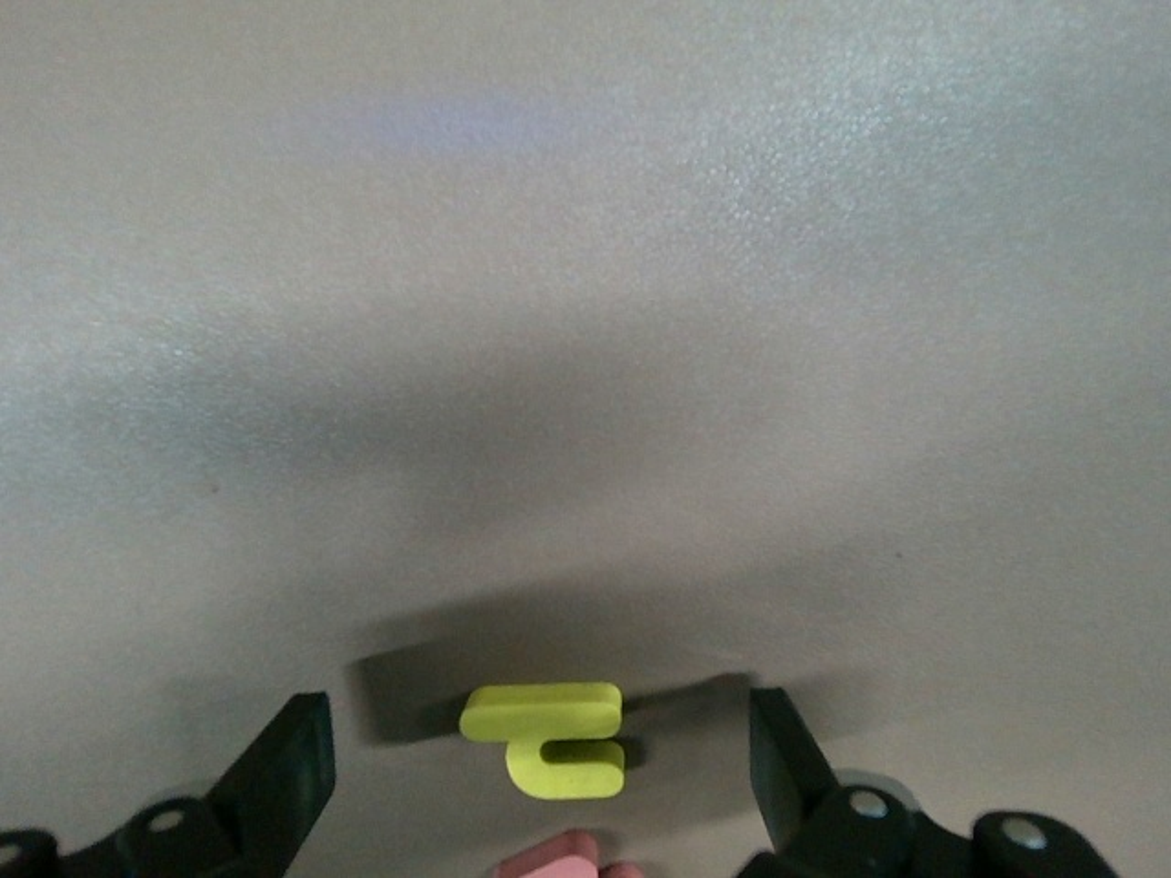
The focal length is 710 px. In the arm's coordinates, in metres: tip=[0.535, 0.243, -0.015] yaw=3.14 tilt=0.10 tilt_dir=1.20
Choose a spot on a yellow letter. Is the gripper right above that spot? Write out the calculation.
Yellow letter: pixel (547, 736)
Where the gripper would land: (542, 699)
Gap right in the image ≈ 0.003 m
Gap up in the image ≈ 0.002 m
Image right, in the arm's axes = (cos(yaw), sin(yaw)) = (cos(3.14), sin(3.14)) = (-1.000, 0.002)
Image up, in the arm's axes = (-sin(yaw), cos(yaw)) = (-0.002, -1.000)
Move = gap right * image right + gap up * image up = 0.003 * (-1.000, 0.002) + 0.002 * (-0.002, -1.000) = (-0.003, -0.002) m
Goal = tip + move = (0.535, 0.243) + (-0.003, -0.002) = (0.532, 0.241) m
Length of the move = sqrt((-0.003)^2 + (-0.002)^2) = 0.004 m
Lined up (within 0.02 m)? 0.004 < 0.02, so yes
